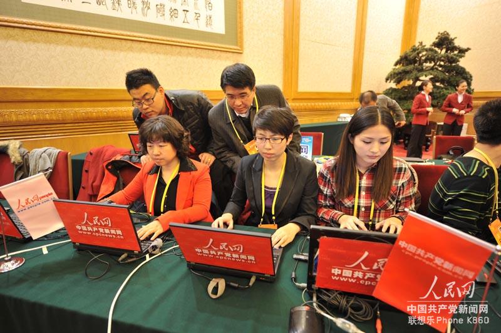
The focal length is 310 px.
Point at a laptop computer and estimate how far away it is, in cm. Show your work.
Pixel: (227, 250)
Edges: (175, 238), (278, 263)
Span in pixels = sqrt((278 - 175)**2 + (263 - 238)**2) = 106 px
Real span ~ 32.2 cm
Distance = focal length * real span / span in pixels = 310 * 32.2 / 106 = 94.2 cm
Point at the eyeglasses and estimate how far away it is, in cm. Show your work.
Pixel: (270, 139)
Edges: (254, 139), (283, 140)
Span in pixels = sqrt((283 - 254)**2 + (140 - 139)**2) = 29 px
Real span ~ 12.1 cm
Distance = focal length * real span / span in pixels = 310 * 12.1 / 29 = 129.3 cm
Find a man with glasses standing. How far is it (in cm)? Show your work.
Pixel: (185, 116)
Edges: (134, 69), (232, 188)
Span in pixels = sqrt((232 - 134)**2 + (188 - 69)**2) = 154 px
Real span ~ 97.3 cm
Distance = focal length * real span / span in pixels = 310 * 97.3 / 154 = 195.9 cm
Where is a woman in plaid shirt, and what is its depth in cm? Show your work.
Pixel: (366, 178)
Edges: (361, 229), (373, 106)
Span in pixels = sqrt((373 - 361)**2 + (229 - 106)**2) = 124 px
Real span ~ 50.1 cm
Distance = focal length * real span / span in pixels = 310 * 50.1 / 124 = 125.2 cm
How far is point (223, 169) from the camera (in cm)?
194.1
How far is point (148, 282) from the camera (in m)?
0.958
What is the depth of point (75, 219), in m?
1.080
